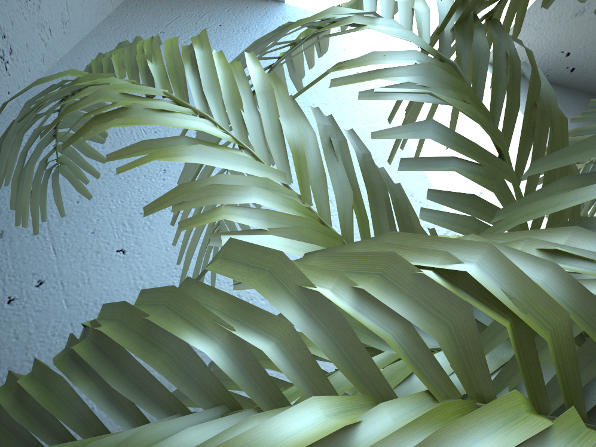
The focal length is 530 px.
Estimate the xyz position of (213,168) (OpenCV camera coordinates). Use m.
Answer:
(-0.11, -0.07, 0.67)

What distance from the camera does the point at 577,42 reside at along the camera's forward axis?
146cm

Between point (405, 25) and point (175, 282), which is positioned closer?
point (405, 25)

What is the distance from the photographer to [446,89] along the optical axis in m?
0.33

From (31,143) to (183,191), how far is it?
0.27 metres

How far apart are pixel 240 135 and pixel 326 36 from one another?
9cm

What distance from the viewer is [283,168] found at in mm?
346

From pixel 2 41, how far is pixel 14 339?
62cm

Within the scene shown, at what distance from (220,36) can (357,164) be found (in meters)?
0.60

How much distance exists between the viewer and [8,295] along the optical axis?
0.86 meters

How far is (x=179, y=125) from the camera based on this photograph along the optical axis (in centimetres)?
34

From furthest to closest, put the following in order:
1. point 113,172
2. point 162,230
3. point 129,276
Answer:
point 113,172
point 162,230
point 129,276

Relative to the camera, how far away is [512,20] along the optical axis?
0.43 meters

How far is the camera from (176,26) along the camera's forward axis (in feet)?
4.91

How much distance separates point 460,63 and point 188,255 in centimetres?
50

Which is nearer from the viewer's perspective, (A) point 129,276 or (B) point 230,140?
(B) point 230,140

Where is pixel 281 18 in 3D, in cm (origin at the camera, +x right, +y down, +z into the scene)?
(-5, -63, 164)

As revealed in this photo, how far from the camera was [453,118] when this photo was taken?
49 cm

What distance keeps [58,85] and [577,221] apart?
0.37 m

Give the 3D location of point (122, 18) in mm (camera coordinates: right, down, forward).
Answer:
(-488, -568, 1469)

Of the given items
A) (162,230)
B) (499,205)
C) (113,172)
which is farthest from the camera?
(499,205)

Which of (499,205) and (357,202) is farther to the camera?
(499,205)

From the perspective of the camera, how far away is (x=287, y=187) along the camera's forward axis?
346 mm
